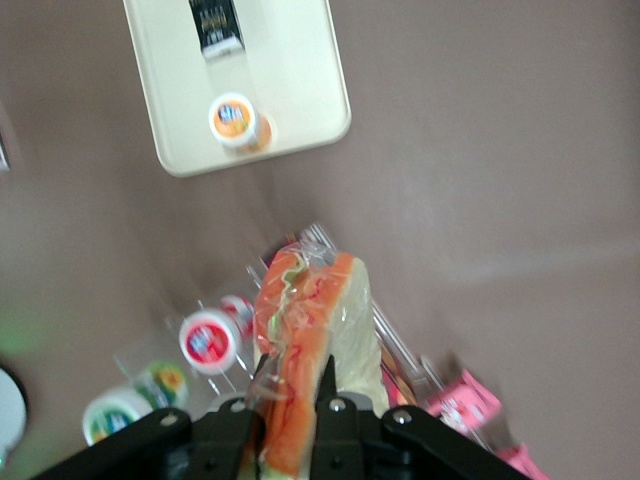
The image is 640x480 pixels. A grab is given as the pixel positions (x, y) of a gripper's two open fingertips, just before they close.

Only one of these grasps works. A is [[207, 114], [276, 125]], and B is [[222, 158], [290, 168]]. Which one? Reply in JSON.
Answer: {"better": "A", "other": "slips"}

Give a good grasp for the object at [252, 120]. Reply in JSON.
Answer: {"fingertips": [[224, 152], [257, 97]]}

